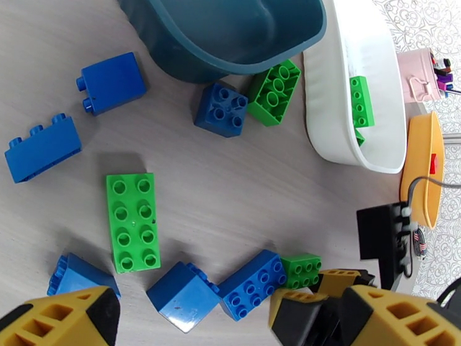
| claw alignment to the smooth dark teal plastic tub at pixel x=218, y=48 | Left: 0.2 cm, then up: 9.5 cm |
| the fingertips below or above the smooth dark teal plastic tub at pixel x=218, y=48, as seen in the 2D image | Below |
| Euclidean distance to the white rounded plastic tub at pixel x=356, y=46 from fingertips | 40.2 cm |
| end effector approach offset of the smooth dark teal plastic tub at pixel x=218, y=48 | 17.8 cm |
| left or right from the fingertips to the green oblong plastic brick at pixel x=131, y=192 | Left |
